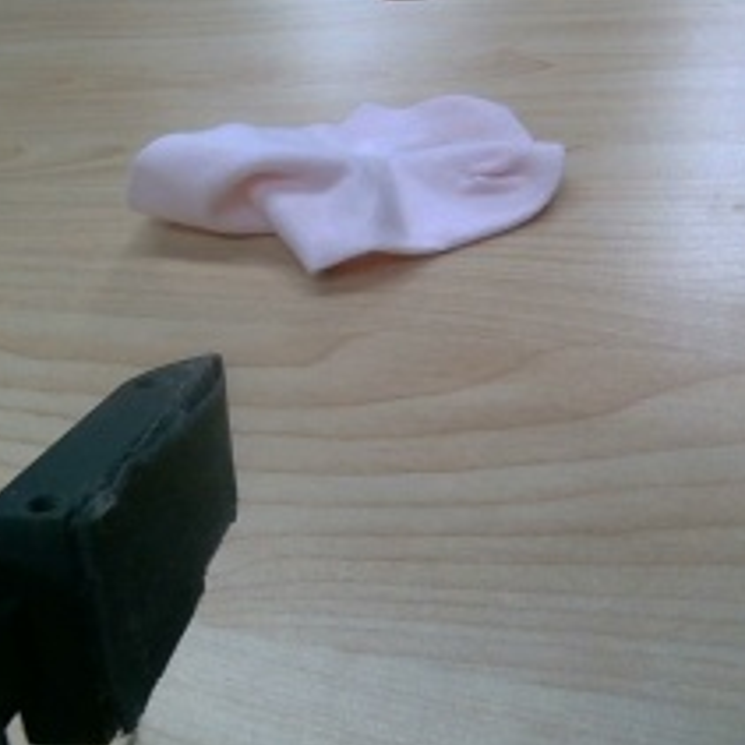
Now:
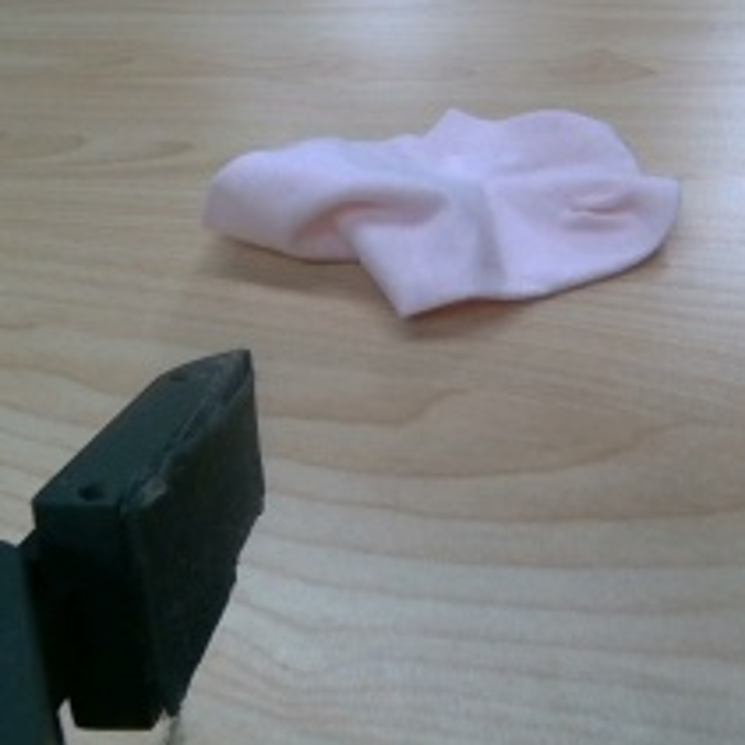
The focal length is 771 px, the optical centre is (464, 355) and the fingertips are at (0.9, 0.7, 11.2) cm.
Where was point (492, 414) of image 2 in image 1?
[392, 351]
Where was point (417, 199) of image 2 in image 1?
[322, 168]
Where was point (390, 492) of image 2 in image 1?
[297, 421]
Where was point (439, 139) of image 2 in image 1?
[352, 127]
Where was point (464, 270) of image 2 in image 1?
[365, 226]
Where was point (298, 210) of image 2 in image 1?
[213, 182]
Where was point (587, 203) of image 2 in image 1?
[481, 168]
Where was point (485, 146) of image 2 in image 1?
[392, 130]
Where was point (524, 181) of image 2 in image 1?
[426, 155]
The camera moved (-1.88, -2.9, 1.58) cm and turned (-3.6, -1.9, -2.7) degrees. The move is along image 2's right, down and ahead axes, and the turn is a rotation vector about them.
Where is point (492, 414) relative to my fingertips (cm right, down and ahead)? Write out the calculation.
Match in image 1: (392, 351)
Lens distortion: small
Without the rotation = (392, 351) rotated by (3.6, 1.9, 2.7) degrees = (419, 300)
Disparity in y = 300 - 414 = -114 px
Pixels from centre = 300 - 355 = -55 px
Depth = (focal length × move down - pixels from centre × move ahead) / disparity = (771 × (-2.9) - (-55) × 1.58) / (-114) = (-2235.9 - (-86.9)) / (-114) = -2149 / (-114) = 18.9 cm
Right of the camera = (x - centre x) × depth / focal length = (492 - 464) × 18.9 / 771 = 0.7 cm
Down from the camera = (y - centre y) × depth / focal length = (414 - 355) × 18.9 / 771 = 1.4 cm
Offset = (right, down, depth) - fingertips = (0.7, 1.4, 18.9) - (0.9, 0.7, 11.2) = (-0.2, 0.7, 7.7) cm
Between the fingers? no
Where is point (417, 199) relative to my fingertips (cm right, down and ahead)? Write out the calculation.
Match in image 1: (322, 168)
Lens distortion: small
Without the rotation = (322, 168) rotated by (3.6, 1.9, 2.7) degrees = (356, 111)
Disparity in y = 111 - 199 = -88 px
Pixels from centre = 111 - 355 = -244 px
Depth = (focal length × move down - pixels from centre × move ahead) / disparity = (771 × (-2.9) - (-244) × 1.58) / (-88) = (-2235.9 - (-385.52)) / (-88) = -1850.38 / (-88) = 21.0 cm
Right of the camera = (x - centre x) × depth / focal length = (417 - 464) × 21.0 / 771 = -1.3 cm
Down from the camera = (y - centre y) × depth / focal length = (199 - 355) × 21.0 / 771 = -4.2 cm
Offset = (right, down, depth) - fingertips = (-1.3, -4.2, 21.0) - (0.9, 0.7, 11.2) = (-2.2, -4.9, 9.8) cm
Between the fingers? no
